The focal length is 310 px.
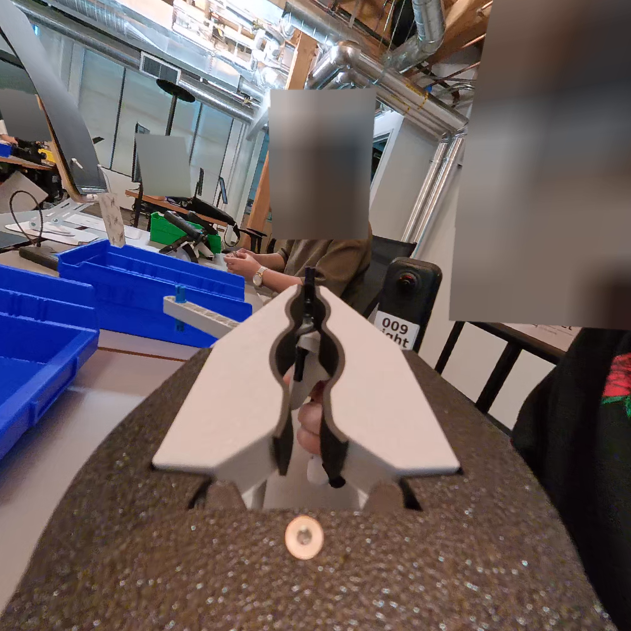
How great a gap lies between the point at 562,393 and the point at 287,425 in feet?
1.118

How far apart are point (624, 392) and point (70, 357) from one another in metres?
0.491

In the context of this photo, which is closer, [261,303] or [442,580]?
[442,580]

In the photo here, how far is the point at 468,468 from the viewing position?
64mm

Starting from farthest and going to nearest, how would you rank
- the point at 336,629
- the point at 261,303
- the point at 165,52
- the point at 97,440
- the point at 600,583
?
the point at 165,52 > the point at 261,303 > the point at 97,440 > the point at 600,583 > the point at 336,629

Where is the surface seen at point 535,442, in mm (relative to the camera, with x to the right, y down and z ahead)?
(223, 130, 321)

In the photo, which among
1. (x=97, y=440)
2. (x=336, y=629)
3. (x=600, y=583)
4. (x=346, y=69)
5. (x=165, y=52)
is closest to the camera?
(x=336, y=629)

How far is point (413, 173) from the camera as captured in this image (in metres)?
3.925

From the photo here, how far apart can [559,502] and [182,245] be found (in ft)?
3.108

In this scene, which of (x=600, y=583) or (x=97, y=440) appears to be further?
(x=97, y=440)

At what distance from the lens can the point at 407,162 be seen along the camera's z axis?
12.689ft

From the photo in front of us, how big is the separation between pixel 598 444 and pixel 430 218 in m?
3.753

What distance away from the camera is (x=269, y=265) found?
4.498 ft

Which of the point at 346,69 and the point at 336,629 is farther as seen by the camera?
the point at 346,69

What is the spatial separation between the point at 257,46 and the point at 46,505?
5.320 m

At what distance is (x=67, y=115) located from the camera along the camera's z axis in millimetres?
830

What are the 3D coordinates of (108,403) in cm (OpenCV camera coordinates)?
(-22.2, 9.5, 32.5)

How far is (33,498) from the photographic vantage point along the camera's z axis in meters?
0.214

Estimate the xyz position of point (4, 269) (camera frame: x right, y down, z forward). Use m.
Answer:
(-0.324, -0.047, 0.316)

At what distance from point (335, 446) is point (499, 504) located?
0.107 ft

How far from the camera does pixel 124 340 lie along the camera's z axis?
18.47 inches

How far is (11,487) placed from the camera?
0.215 metres

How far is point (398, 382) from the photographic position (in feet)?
0.279
